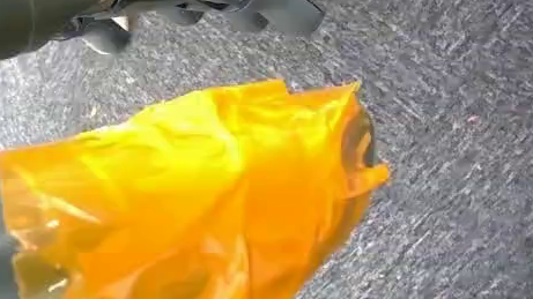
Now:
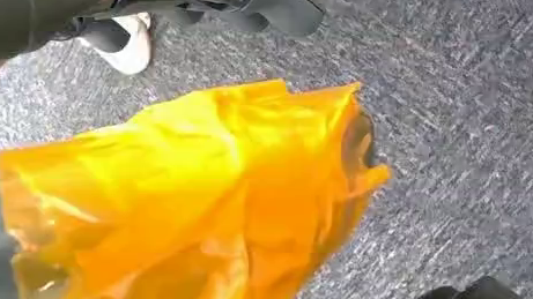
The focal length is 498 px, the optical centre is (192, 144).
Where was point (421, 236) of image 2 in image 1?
[400, 226]
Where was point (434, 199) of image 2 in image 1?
[414, 189]
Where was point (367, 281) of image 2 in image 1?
[344, 270]
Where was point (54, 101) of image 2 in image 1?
[28, 80]
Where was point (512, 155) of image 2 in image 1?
[494, 147]
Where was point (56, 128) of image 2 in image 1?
[28, 108]
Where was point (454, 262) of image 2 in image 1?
[433, 253]
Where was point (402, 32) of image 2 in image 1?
[388, 19]
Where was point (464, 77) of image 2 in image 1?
[448, 67]
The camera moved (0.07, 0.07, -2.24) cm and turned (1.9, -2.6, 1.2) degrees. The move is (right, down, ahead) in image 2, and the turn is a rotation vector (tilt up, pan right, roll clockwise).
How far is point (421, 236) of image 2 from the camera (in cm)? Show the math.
Same point in image 1: (400, 226)
Lens distortion: small
With the camera's turn undone = (400, 226) rotated by (-1.9, 2.6, -1.2) degrees = (430, 240)
Disparity in x = 430 − 421 = 9 px, too small to triangulate
Estimated depth ≈ 60.0 cm
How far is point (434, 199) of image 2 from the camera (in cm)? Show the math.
Same point in image 1: (414, 189)
Lens distortion: small
With the camera's turn undone = (414, 189) rotated by (-1.9, 2.6, -1.2) degrees = (444, 202)
Disparity in x = 444 − 434 = 10 px
Pixels from centre = 444 − 192 = 252 px
Depth = (focal length × move right − pixels from centre × move ahead) ÷ disparity = (498 × 0.07 − 252 × (-2.24)) ÷ 10 = (34.86 − (-564.48)) ÷ 10 = 599.34 ÷ 10 = 59.9 cm
